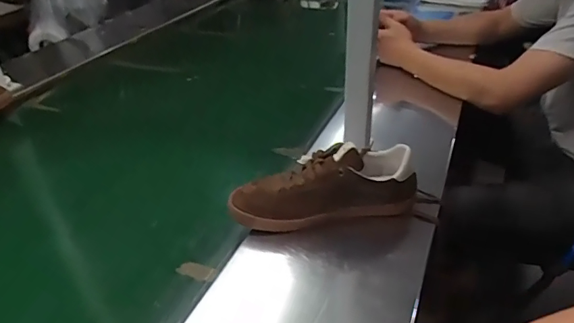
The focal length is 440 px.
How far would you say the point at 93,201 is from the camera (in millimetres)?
1285

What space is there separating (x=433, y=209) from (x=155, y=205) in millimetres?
895

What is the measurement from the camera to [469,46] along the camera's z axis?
3.914ft

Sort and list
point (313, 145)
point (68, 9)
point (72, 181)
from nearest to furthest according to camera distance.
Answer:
point (313, 145) → point (72, 181) → point (68, 9)

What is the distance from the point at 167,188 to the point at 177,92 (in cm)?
29.0

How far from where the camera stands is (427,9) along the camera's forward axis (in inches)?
59.98

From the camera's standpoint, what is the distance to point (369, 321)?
0.491 meters

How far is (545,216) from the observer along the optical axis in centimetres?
94.0

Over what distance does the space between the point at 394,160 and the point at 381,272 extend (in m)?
0.169

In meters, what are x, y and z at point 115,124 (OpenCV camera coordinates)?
(-0.480, -0.103, 1.246)

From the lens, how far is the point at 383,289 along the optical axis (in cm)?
53.0

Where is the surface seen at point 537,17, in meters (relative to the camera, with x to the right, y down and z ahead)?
(0.615, -0.353, 1.094)

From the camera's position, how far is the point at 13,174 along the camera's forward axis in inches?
43.25

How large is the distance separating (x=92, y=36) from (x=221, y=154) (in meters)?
1.159

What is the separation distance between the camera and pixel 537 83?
0.842m

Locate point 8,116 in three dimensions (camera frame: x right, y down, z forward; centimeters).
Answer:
(-66.2, -10.7, 105.7)

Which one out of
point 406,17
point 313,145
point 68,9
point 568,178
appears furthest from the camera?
point 68,9

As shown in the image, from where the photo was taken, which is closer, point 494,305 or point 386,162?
point 386,162

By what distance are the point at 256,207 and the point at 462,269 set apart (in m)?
0.647

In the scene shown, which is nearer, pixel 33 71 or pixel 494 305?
pixel 494 305

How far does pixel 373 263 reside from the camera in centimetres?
57.7

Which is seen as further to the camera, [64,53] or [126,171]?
[64,53]

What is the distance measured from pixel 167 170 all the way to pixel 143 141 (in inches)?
4.14
